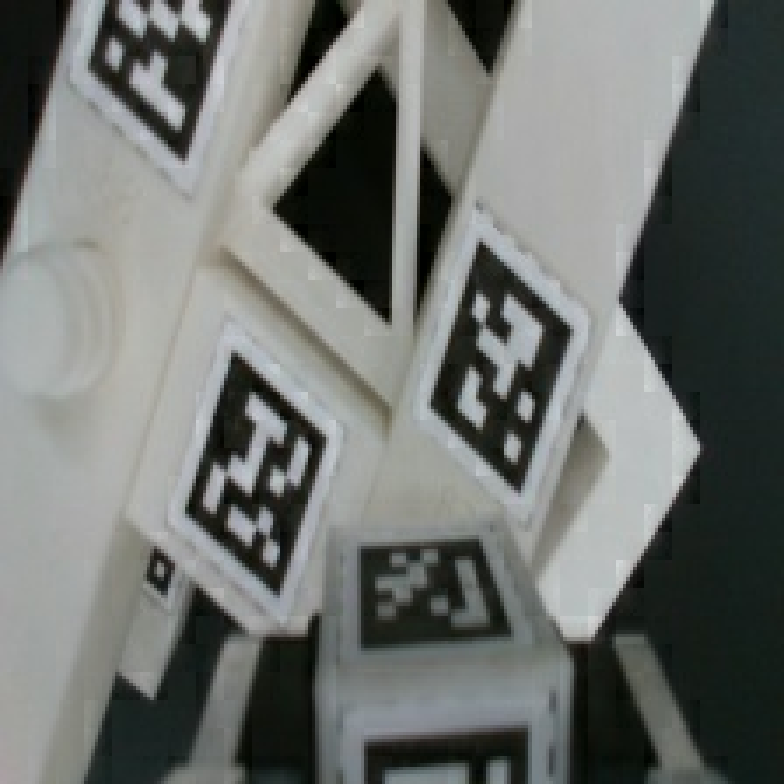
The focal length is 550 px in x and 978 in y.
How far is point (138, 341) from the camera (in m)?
0.11
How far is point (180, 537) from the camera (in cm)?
11.0
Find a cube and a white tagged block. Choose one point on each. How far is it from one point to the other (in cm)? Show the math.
Cube: at (411, 680), depth ≈ 6.4 cm
White tagged block: at (257, 446), depth ≈ 10.8 cm
Offset across the image ≈ 3.2 cm
Depth offset = 10.8 − 6.4 = 4.4 cm
Distance = √(offset across the image² + depth offset²) = √(3.2² + 4.4²) = 5.4 cm
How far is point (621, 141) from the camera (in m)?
0.10
